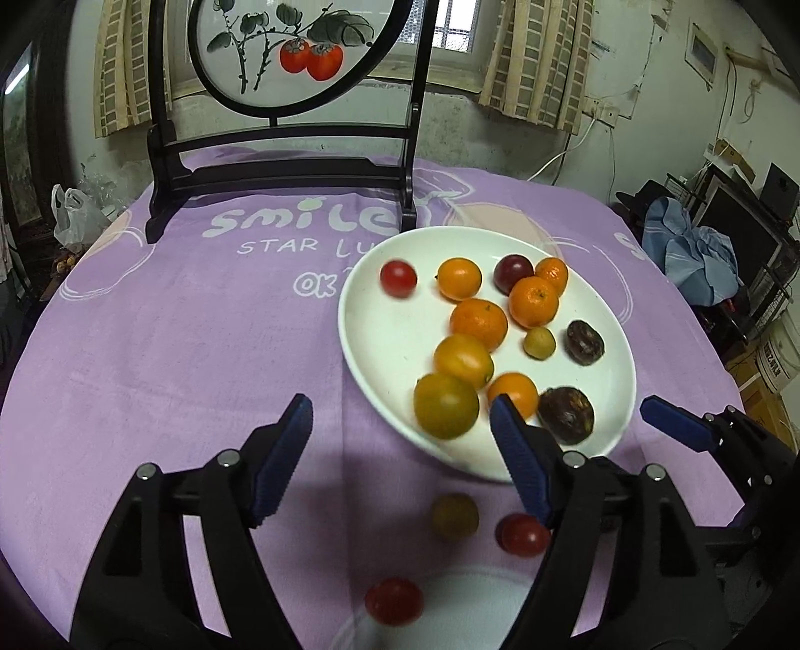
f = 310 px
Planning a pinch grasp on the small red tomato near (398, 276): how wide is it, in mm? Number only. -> 30
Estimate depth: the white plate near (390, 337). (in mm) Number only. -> 235
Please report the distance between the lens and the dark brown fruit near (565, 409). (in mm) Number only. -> 176
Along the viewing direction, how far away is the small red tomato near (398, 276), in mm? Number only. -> 248
